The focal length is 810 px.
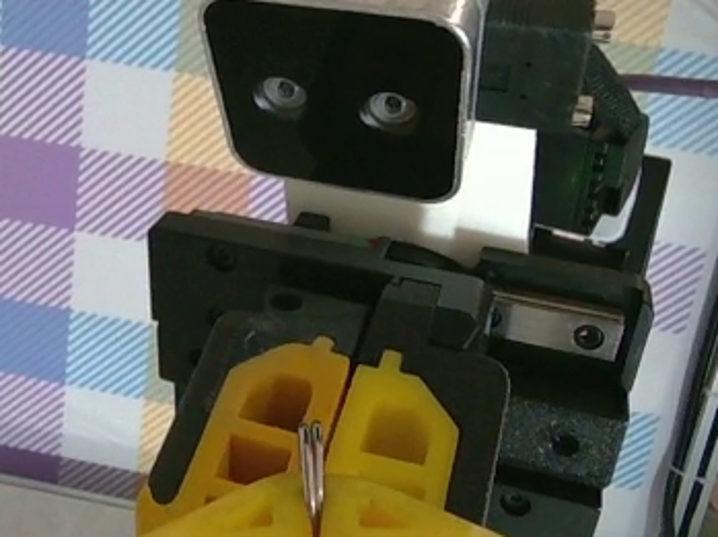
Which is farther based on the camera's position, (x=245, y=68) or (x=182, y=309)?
(x=182, y=309)

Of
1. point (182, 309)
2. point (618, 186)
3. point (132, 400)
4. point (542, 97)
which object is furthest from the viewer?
point (132, 400)

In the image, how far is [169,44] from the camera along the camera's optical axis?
0.742 metres

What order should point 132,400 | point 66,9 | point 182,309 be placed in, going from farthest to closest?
1. point 132,400
2. point 66,9
3. point 182,309

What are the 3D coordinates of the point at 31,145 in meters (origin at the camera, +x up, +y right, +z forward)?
(0.123, -0.327, 0.783)

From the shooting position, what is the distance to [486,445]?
13.0 cm

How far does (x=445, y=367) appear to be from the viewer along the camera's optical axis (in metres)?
0.140

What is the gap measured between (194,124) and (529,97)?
0.675 metres

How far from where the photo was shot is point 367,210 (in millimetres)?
175

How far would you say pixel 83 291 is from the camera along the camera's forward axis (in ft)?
2.717

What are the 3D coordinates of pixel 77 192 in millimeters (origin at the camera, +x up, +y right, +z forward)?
(77, -284, 796)

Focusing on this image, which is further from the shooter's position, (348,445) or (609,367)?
(609,367)

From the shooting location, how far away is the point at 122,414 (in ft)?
2.848

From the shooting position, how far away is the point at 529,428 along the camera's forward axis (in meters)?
0.168

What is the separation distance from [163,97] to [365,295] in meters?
0.652

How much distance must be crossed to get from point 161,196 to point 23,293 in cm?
18.9

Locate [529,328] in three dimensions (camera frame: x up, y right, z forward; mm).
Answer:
(-12, 34, 164)

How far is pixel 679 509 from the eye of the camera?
0.827 m

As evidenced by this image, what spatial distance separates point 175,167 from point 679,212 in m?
0.480

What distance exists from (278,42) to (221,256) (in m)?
0.055

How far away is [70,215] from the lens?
31.64 inches

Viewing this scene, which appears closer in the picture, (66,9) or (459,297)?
(459,297)

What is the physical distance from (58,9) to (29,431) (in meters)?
0.456
